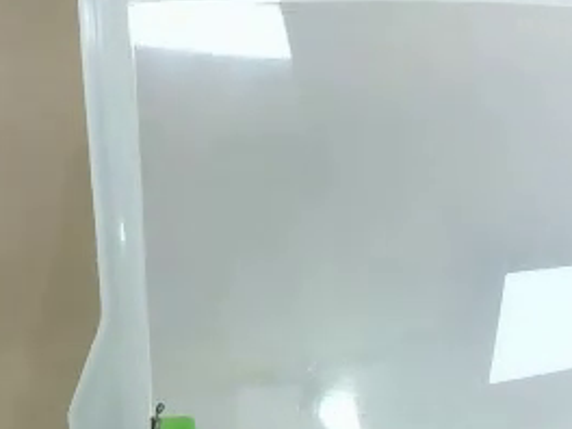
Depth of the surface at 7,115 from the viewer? Approximately 203 millimetres.
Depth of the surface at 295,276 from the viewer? Approximately 208 millimetres.
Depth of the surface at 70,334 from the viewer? Approximately 225 millimetres.
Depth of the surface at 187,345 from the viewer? Approximately 203 millimetres.
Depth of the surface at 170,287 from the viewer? Approximately 198 millimetres.
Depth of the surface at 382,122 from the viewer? Approximately 204 millimetres.
